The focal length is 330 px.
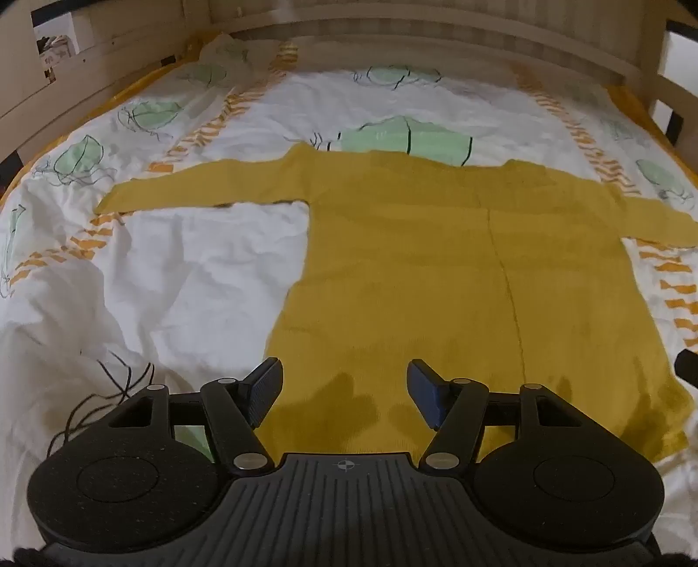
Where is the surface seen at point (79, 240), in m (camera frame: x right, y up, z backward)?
(-0.399, 0.079, -0.364)

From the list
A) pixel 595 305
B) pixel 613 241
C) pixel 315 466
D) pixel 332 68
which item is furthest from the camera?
pixel 332 68

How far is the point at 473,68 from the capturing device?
0.807m

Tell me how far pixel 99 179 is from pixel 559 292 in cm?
72.3

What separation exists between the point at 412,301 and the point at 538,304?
0.393 ft

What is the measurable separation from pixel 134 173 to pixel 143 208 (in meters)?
0.154

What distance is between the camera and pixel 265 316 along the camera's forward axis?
0.919ft

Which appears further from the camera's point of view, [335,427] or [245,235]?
[245,235]

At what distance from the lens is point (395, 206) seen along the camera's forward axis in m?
0.366

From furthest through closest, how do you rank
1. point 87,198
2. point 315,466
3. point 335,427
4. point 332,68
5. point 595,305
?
point 332,68 > point 87,198 > point 595,305 > point 335,427 > point 315,466

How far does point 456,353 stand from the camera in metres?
0.236

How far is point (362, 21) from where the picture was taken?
914 millimetres

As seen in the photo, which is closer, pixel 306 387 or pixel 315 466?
pixel 315 466

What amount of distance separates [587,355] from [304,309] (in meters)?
0.251

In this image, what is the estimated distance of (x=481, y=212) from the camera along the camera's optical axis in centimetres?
34.9

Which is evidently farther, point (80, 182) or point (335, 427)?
point (80, 182)

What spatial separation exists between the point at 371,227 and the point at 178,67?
937 mm

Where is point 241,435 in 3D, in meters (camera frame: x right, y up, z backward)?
(-0.025, -0.034, -0.071)

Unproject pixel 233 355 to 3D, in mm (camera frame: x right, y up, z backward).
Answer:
(-92, -52, -256)

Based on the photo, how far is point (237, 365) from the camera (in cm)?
25.0

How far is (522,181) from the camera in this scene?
39.3cm

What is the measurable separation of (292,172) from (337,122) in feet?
0.784

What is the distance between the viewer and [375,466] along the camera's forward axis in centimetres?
6.0
